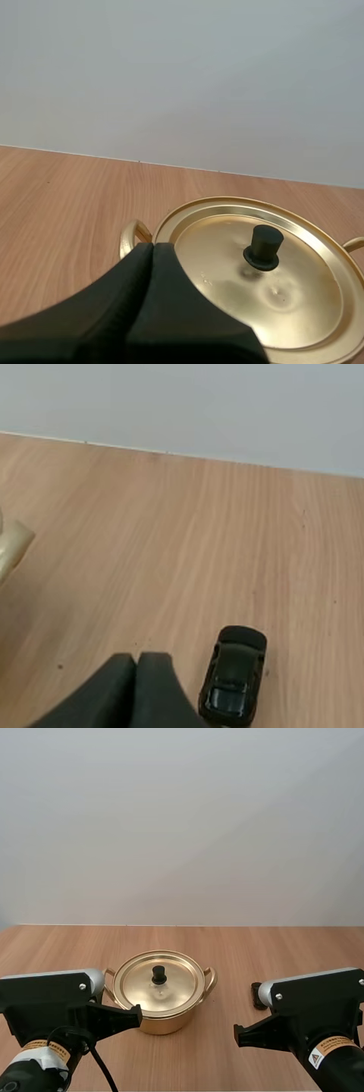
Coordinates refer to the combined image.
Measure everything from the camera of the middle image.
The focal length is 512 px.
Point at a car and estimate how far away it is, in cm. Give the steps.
Pixel: (234, 695)
Opposite edges: (206, 672), (259, 685)
Size in the image = sqrt((259 - 206)**2 + (685 - 672)**2) = 55 px
True size ~ 2.6 cm
Distance = focal length * true size / size in the image = 512 * 2.6 / 55 = 24.2 cm
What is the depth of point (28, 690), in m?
0.260
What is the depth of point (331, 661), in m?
0.287
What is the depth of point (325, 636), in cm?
30.3
